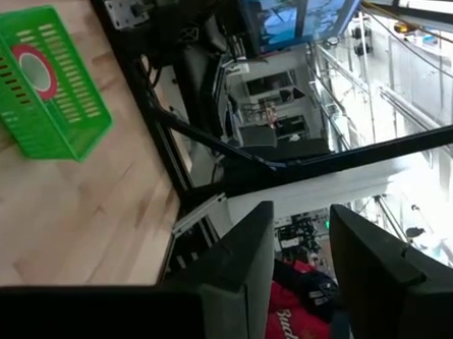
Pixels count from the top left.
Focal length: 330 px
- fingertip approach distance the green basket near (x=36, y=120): 25.8 cm
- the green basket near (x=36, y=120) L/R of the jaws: left
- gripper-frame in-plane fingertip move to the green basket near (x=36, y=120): left 27.4 cm, down 2.8 cm
